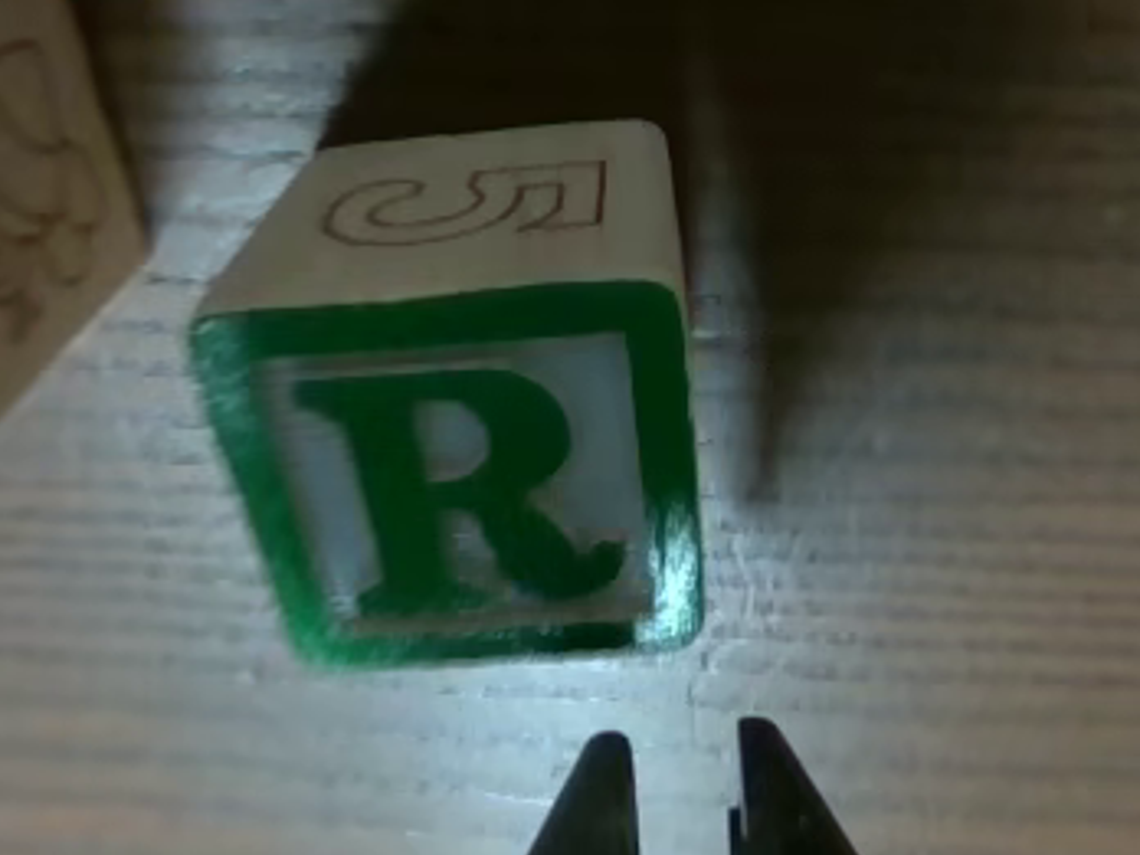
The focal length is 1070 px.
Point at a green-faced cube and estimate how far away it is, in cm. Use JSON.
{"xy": [440, 322], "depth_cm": 6.1}
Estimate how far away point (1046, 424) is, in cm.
10.2
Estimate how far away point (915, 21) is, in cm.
8.2
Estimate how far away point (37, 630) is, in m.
0.115
